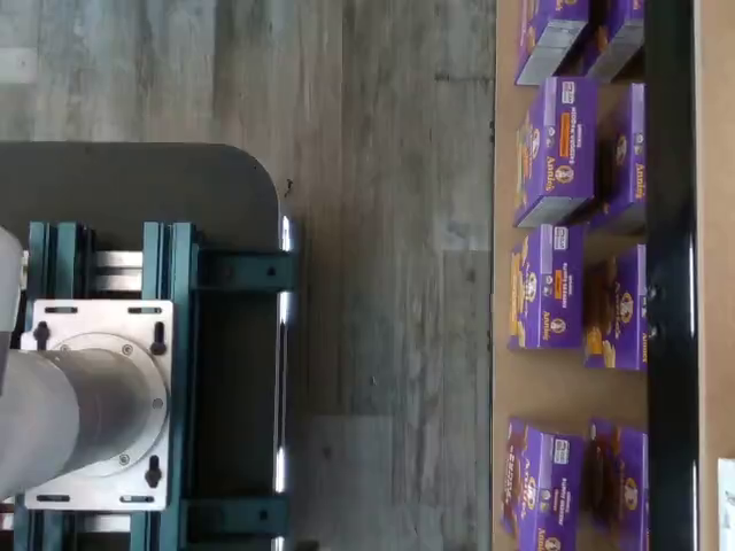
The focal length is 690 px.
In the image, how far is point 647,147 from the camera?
1.238 feet

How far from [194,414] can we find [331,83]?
596 mm

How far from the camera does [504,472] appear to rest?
0.915 meters

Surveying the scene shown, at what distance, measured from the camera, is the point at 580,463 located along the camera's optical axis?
743 mm

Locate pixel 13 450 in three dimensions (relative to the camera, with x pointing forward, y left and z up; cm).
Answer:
(38.6, 20.2, -9.0)

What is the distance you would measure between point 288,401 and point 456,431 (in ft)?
0.812

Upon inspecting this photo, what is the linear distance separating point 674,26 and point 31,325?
57.9 centimetres

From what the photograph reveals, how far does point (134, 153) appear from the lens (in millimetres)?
716

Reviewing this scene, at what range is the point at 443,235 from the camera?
40.60 inches

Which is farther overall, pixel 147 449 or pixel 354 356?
pixel 354 356

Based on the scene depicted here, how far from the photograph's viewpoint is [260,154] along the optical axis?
41.28 inches

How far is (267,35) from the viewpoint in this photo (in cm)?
106.7

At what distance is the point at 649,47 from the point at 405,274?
2.185ft

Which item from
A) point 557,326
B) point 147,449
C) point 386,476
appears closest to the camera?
point 147,449

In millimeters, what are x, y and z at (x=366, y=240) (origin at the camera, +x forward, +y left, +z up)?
(1032, 16, 71)

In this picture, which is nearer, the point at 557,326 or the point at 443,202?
the point at 557,326

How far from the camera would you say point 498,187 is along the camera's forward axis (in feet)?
3.173

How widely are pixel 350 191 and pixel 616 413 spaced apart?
490mm

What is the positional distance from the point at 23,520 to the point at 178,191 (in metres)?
0.342

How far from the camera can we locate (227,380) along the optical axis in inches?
27.18

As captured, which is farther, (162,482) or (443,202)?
(443,202)

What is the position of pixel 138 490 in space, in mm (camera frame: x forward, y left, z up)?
(612, 210, -178)

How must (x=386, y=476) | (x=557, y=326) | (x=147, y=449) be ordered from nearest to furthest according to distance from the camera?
(x=147, y=449), (x=557, y=326), (x=386, y=476)
